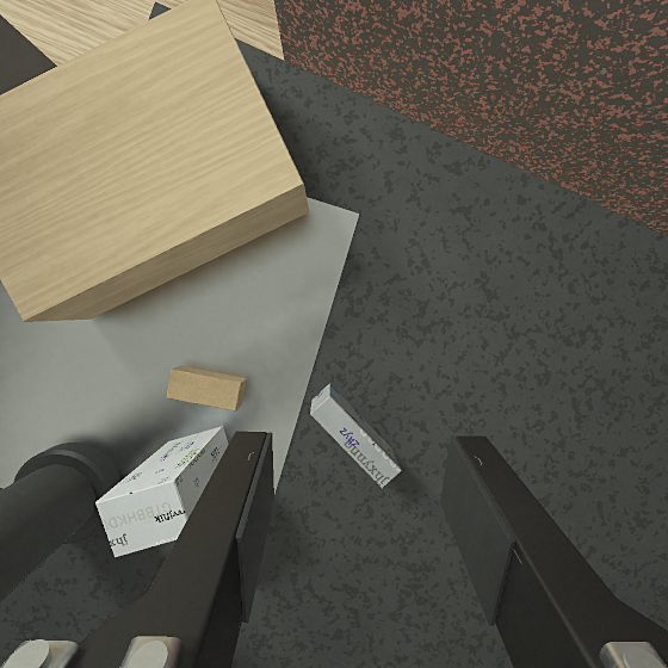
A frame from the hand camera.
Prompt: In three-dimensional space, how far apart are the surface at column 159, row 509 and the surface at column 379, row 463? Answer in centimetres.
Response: 16.6

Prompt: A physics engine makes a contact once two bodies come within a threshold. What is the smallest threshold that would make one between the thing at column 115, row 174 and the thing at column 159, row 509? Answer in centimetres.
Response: 13.5

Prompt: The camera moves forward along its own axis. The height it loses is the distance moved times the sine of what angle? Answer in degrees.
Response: 86

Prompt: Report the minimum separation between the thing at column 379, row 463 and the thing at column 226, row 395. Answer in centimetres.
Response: 6.5

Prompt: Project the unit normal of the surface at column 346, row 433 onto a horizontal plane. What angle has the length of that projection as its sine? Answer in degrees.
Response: 0

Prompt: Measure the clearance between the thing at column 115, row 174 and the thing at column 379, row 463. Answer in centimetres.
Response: 15.3

